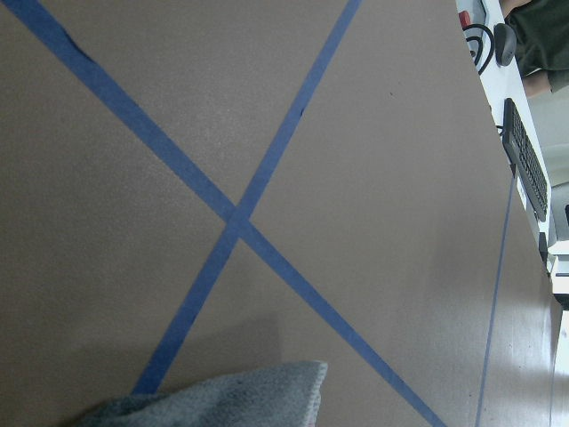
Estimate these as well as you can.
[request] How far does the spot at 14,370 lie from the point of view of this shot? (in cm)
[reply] 12.8
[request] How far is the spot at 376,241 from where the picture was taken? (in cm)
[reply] 30.0
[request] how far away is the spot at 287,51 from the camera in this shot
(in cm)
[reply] 23.8
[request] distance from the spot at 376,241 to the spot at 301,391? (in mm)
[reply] 146
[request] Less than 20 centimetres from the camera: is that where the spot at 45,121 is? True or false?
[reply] True
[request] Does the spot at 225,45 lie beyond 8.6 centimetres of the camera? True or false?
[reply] True
